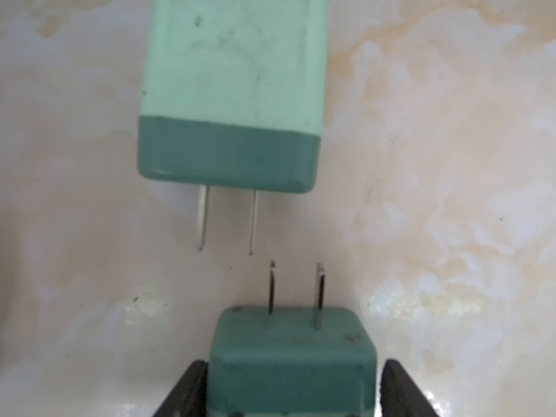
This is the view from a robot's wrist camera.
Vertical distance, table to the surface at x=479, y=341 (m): 0.00
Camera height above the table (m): 0.10
